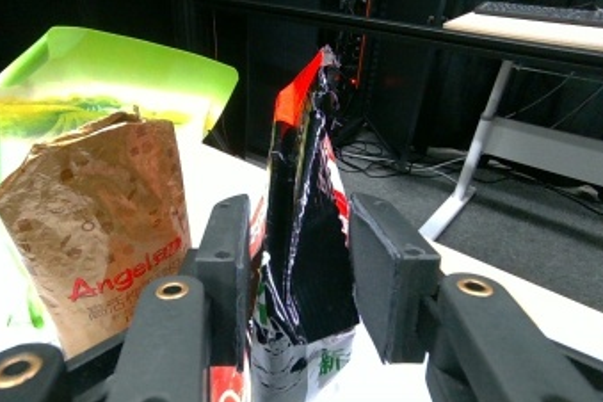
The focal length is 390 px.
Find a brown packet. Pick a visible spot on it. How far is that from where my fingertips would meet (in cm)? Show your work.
Where the fingertips would meet: at (296, 229), depth ≈ 11.2 cm
Brown packet: at (89, 201), depth ≈ 17.7 cm
Ahead = object depth − fingertip depth = 17.7 − 11.2 = 6.5 cm
Right of the fingertips ≈ -9.0 cm
Down from the fingertips ≈ -0.8 cm
Total distance = √(ahead² + right² + down²) = √(6.5² + (-9.0)² + (-0.8)²) = 11.1 cm
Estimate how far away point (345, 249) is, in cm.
9.6
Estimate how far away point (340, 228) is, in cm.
9.7
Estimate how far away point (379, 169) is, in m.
1.84
